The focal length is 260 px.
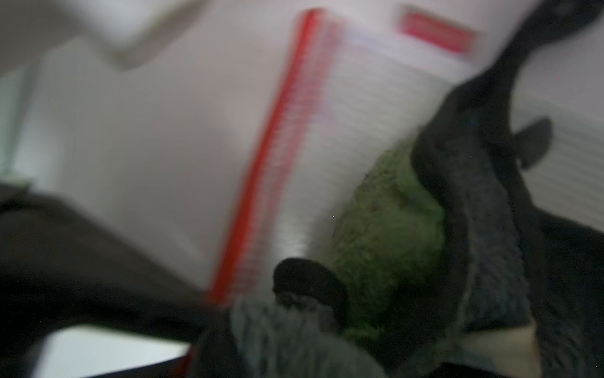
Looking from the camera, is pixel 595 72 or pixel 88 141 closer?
pixel 595 72

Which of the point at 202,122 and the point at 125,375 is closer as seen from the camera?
the point at 125,375

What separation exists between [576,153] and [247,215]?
120 mm

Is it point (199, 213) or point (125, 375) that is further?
point (199, 213)

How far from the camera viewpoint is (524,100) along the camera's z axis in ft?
0.278

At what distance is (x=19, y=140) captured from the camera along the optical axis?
11.4 centimetres

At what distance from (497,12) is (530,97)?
0.030 m

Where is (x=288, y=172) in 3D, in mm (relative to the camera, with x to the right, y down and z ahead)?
(-5, -6, 98)

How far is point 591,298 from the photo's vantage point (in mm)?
72

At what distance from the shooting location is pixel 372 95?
92 millimetres

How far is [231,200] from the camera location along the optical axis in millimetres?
102

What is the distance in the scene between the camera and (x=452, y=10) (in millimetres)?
88

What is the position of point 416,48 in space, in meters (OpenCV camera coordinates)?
(0.041, -0.047, 0.090)

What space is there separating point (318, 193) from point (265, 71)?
47mm

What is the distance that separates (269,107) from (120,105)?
0.061m

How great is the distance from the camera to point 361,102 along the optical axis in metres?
0.093

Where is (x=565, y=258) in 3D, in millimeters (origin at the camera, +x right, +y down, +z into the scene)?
(86, 21, 77)

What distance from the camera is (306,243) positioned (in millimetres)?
98

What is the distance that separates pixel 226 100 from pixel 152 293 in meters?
0.066

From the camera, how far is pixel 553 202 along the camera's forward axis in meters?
0.083

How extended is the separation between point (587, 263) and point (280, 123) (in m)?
0.111
